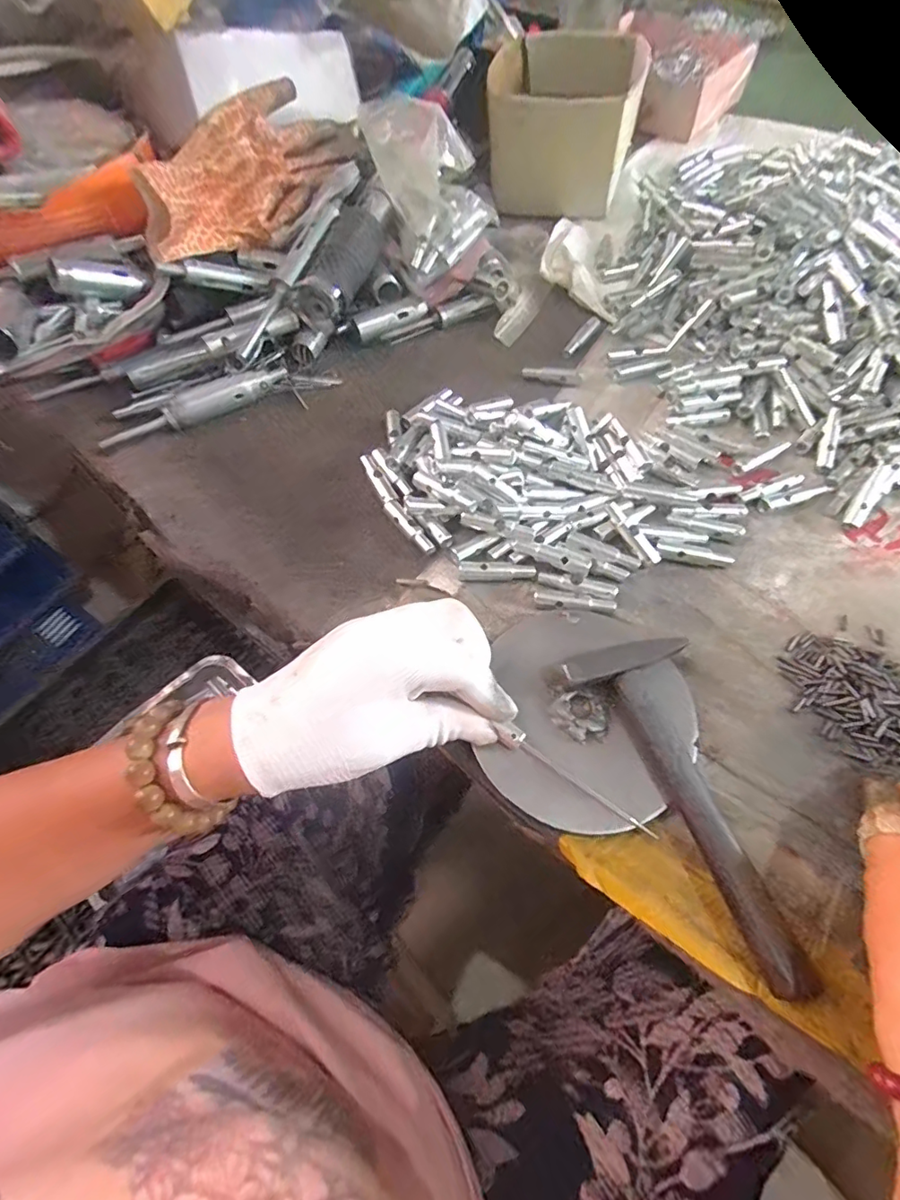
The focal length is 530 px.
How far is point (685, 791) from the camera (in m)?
0.262
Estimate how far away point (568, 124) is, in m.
0.520
